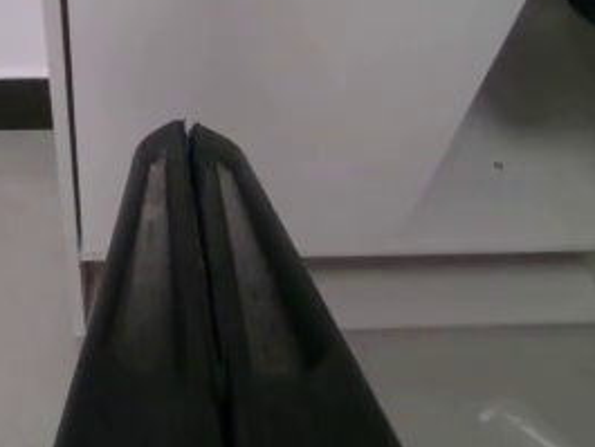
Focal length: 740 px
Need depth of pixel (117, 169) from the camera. About 18.6 inches
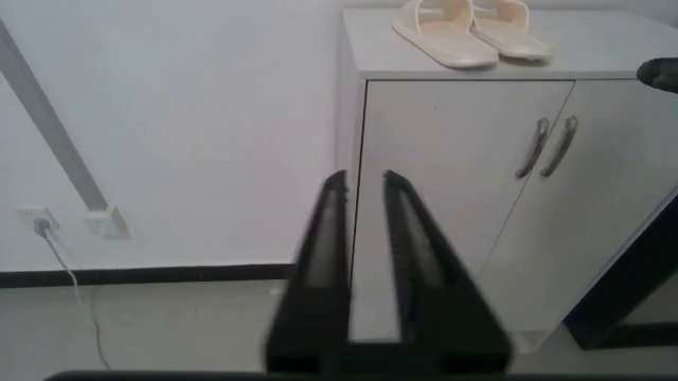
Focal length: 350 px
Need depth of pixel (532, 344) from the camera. About 38.5 inches
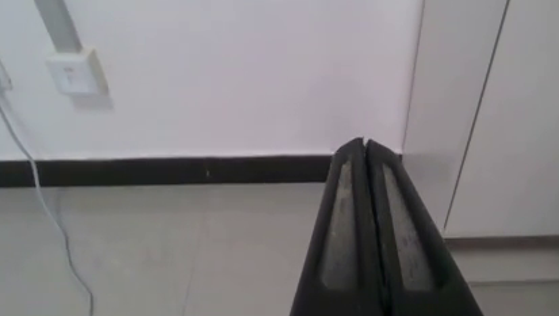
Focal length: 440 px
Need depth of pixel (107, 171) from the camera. About 37.2 inches
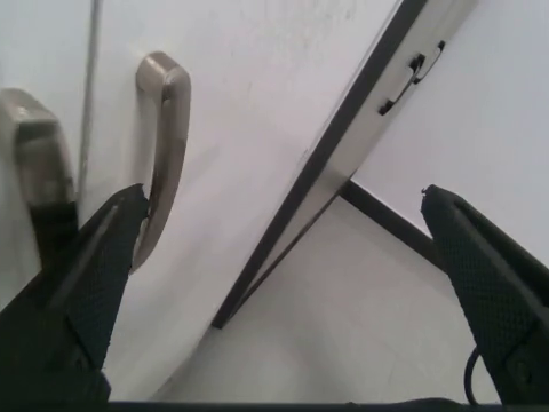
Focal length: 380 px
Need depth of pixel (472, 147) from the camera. About 36.6 inches
